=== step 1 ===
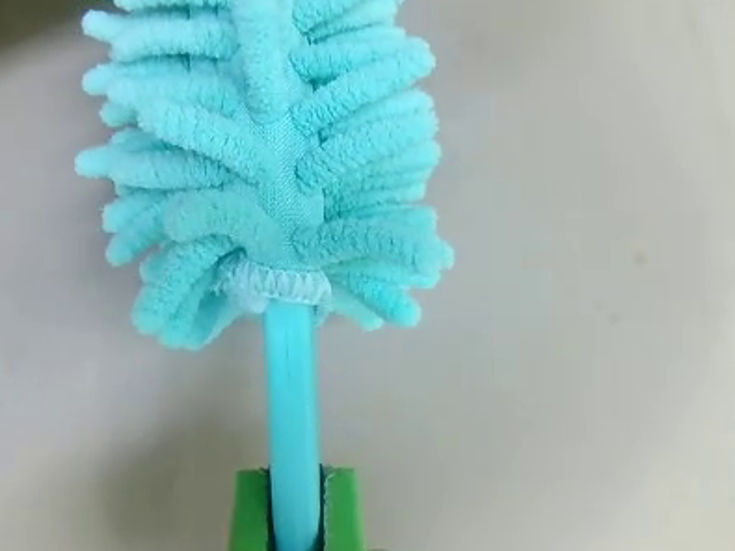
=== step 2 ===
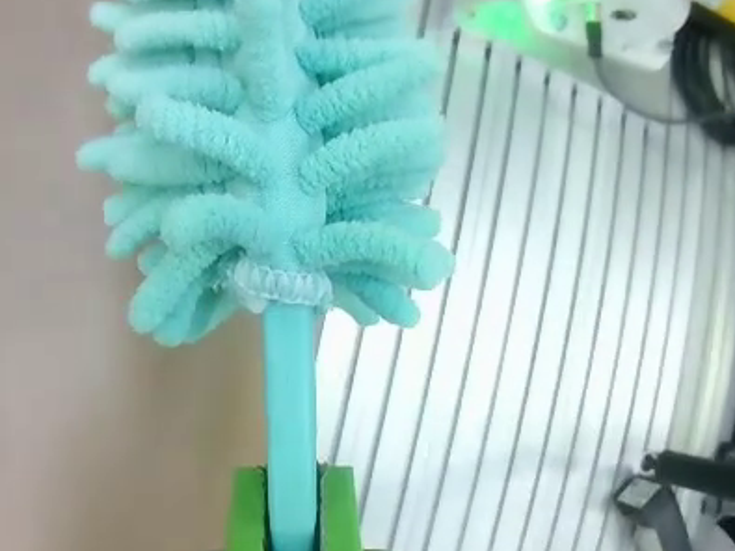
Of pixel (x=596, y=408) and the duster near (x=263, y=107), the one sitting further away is pixel (x=596, y=408).
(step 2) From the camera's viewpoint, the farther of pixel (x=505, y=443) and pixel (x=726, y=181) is pixel (x=726, y=181).
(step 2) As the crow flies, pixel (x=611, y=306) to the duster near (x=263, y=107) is 20 inches.
